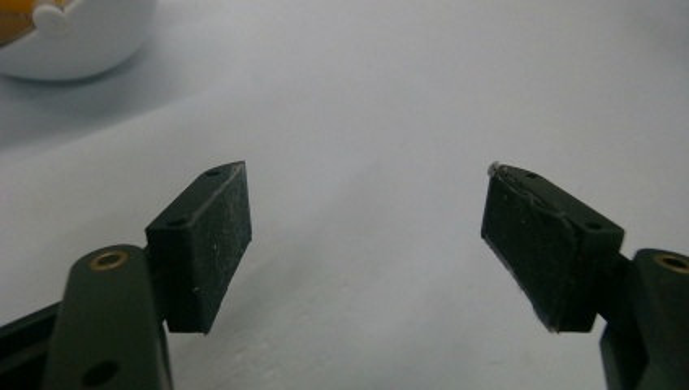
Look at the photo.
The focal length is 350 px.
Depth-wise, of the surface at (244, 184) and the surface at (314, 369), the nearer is the surface at (244, 184).
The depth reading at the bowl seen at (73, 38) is 13.0 centimetres.
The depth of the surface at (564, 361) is 14.9 centimetres.
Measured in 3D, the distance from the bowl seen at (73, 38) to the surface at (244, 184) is 9.3 centimetres.
